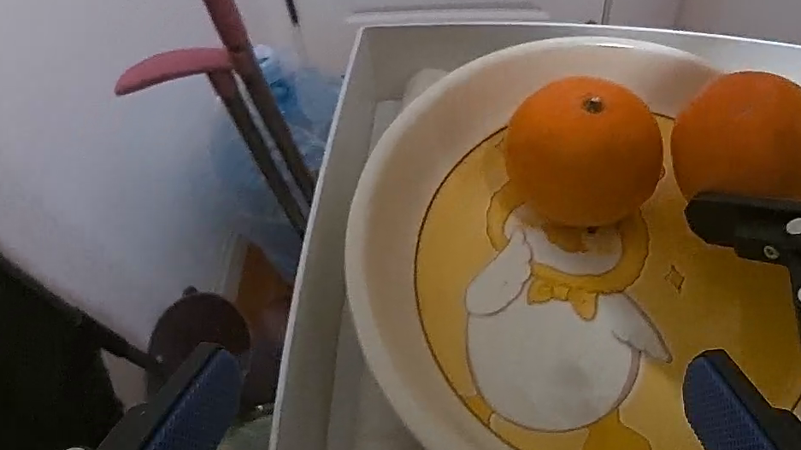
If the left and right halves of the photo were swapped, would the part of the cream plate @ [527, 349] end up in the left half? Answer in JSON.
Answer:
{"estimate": "yes"}
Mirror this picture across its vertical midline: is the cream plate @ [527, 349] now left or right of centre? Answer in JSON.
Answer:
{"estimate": "left"}
